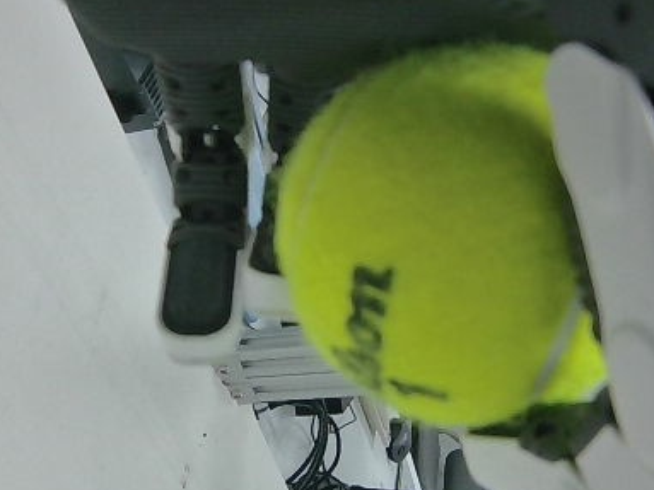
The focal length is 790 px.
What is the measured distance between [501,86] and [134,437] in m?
0.474

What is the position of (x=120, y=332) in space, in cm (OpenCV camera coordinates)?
(-13.8, 5.8, 52.2)

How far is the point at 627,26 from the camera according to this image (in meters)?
0.075

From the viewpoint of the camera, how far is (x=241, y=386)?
70.6 centimetres

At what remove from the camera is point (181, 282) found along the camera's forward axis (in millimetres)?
175

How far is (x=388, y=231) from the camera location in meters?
0.106

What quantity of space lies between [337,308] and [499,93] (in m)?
0.042

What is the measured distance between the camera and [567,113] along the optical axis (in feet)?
0.278

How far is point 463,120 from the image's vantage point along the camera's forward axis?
0.333ft

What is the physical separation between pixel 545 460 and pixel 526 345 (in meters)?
0.018

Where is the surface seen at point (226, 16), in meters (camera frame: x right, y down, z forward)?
(-0.012, -0.027, 0.096)

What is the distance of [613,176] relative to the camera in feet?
0.272

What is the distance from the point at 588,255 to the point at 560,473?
0.035 meters

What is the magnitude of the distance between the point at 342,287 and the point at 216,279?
64mm

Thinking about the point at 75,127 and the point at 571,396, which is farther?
the point at 75,127

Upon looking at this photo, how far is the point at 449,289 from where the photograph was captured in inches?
4.12

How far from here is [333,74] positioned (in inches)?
4.32

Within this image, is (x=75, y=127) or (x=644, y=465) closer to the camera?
(x=644, y=465)

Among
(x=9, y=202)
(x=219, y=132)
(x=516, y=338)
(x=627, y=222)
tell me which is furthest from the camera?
(x=9, y=202)

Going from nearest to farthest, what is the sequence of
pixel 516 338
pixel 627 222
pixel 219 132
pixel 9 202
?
pixel 627 222
pixel 516 338
pixel 219 132
pixel 9 202

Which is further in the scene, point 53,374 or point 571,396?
point 53,374

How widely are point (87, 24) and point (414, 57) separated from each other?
0.042 m

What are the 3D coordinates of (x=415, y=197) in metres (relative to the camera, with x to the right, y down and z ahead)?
(0.012, -0.006, 0.104)
